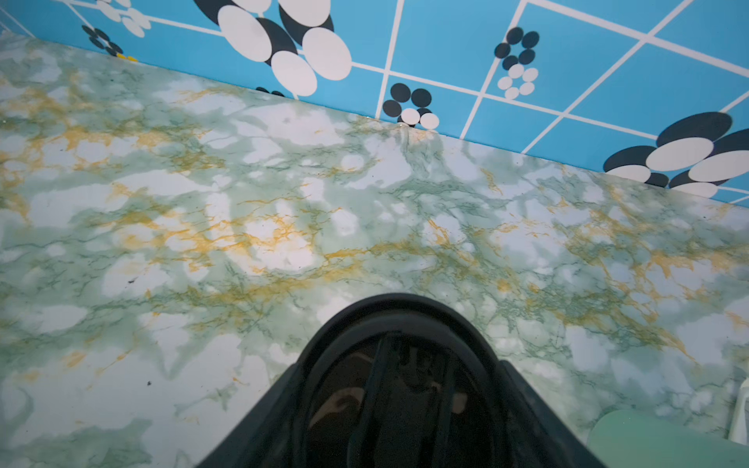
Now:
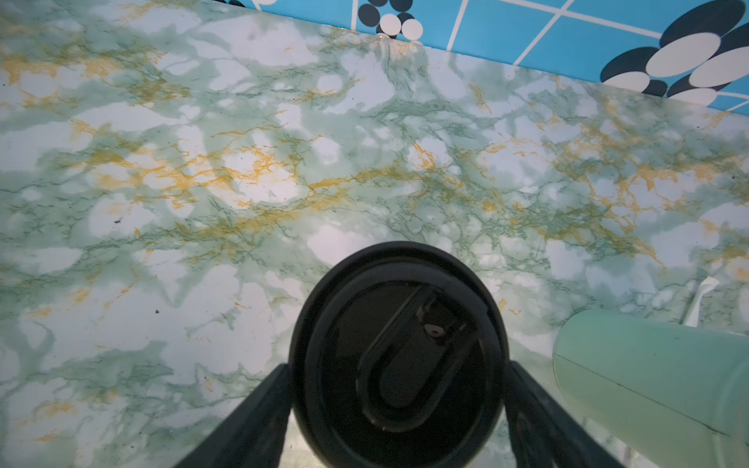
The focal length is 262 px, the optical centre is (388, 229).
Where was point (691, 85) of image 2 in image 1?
[691, 180]
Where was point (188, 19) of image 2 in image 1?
[235, 104]
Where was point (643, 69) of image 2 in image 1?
[643, 163]
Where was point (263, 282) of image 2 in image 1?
[266, 356]
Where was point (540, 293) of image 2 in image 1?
[563, 387]
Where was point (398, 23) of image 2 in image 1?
[417, 116]
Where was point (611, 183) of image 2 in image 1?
[626, 268]
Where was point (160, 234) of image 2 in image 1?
[171, 297]
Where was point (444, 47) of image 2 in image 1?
[457, 136]
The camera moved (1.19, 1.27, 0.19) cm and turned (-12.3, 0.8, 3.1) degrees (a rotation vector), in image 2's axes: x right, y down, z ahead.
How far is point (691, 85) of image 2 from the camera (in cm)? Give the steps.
Same point in image 1: (691, 180)
Lens distortion: small, but non-square pixels can throw off triangulation
Depth: about 32.8 cm
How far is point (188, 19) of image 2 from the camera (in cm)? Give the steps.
Same point in image 1: (235, 104)
Lens distortion: small, but non-square pixels can throw off triangulation
Depth: about 29.3 cm
